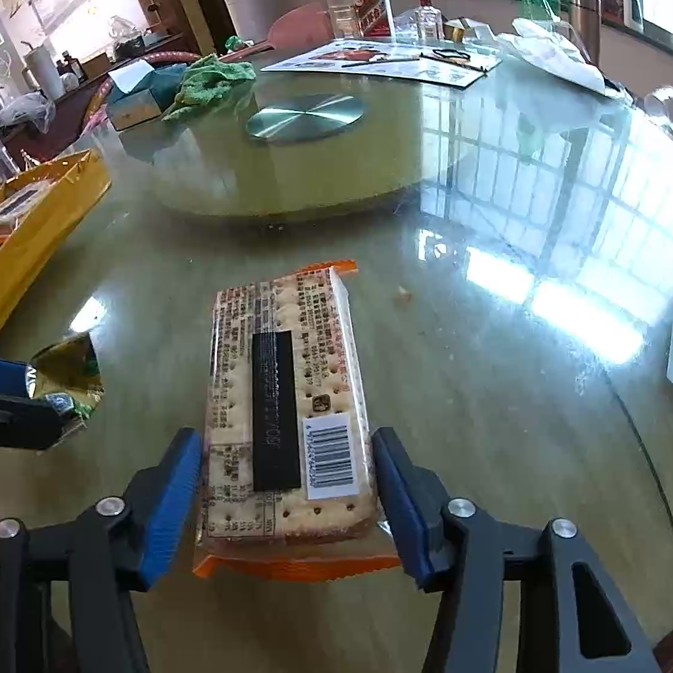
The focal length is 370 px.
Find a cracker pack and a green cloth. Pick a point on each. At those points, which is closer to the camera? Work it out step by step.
Cracker pack: at (288, 410), depth ≈ 11.6 cm
Green cloth: at (210, 83), depth ≈ 40.3 cm
Depths: 11.6 < 40.3
Answer: cracker pack
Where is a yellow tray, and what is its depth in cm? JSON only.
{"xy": [48, 236], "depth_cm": 24.4}
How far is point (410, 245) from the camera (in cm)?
21.1
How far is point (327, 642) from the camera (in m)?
0.11
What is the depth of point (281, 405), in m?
0.12
